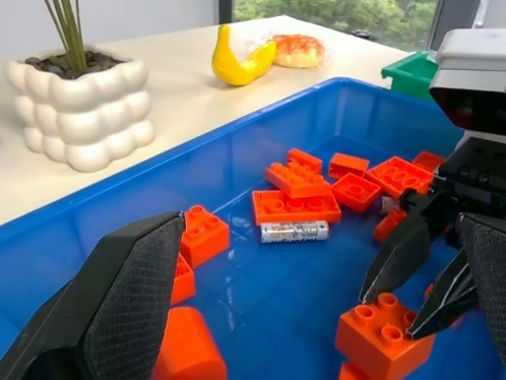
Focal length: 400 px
(1) In the picture, is the square orange plastic block seen at (x=372, y=339) further left or further right than the silvery battery seen at (x=289, y=231)? Format: JSON
Solution: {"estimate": "right"}
(2) Quick one: in the image, is the square orange plastic block seen at (x=372, y=339) down or up from the silvery battery seen at (x=289, y=231)? Format: JSON
Solution: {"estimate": "down"}
(3) In this wrist-camera image, is the silvery battery seen at (x=289, y=231) farther from the camera than the square orange plastic block seen at (x=372, y=339) or closer to it? Format: JSON
Solution: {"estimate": "farther"}
(4) With fingers that open to 0.81 inches, is the square orange plastic block seen at (x=372, y=339) too wide for the gripper to close around it? Format: JSON
Solution: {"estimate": true}
